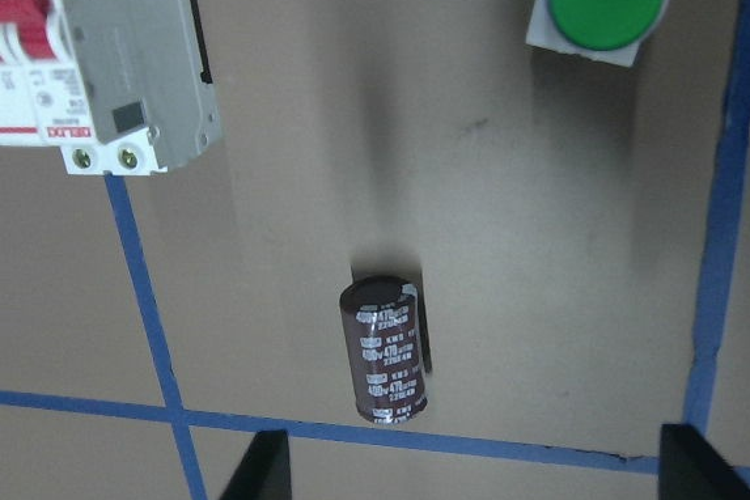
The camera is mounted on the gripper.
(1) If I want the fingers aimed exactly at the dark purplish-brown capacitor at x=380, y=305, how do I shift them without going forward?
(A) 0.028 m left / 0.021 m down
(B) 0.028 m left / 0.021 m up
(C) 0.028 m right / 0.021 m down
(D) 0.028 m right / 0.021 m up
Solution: B
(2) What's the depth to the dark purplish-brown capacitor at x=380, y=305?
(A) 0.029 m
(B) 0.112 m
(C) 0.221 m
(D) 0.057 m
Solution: C
